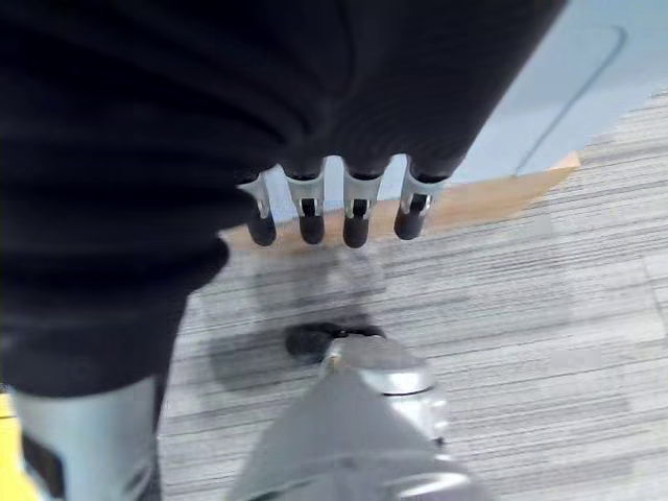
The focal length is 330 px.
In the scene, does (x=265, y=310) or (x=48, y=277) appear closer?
(x=48, y=277)

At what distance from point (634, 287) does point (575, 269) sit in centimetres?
10.3

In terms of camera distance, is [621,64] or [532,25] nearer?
[532,25]

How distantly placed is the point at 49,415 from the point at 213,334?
1.823 ft

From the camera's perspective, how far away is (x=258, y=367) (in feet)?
2.00

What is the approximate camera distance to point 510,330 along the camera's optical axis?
1.885ft

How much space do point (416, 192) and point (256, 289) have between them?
504 millimetres

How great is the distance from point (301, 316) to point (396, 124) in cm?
54.4

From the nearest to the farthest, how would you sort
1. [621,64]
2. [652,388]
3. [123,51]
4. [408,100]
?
[123,51], [408,100], [621,64], [652,388]

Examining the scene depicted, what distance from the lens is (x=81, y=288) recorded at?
60 millimetres

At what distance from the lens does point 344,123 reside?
0.08 m

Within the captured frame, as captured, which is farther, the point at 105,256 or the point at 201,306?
the point at 201,306

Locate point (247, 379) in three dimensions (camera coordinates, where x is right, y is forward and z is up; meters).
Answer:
(-0.129, 0.608, -0.209)

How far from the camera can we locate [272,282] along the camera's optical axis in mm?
625

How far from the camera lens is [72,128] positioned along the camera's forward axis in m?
0.05

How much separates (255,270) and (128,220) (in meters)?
0.58

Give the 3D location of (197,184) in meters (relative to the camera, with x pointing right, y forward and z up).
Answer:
(-0.024, 0.066, 0.016)

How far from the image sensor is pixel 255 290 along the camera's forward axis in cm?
62.7

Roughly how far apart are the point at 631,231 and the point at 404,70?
756mm

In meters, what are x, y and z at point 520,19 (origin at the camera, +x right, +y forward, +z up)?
(0.039, 0.063, 0.047)

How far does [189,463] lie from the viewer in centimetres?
60.0

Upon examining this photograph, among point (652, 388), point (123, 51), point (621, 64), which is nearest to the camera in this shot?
point (123, 51)

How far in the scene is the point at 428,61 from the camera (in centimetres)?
6.5
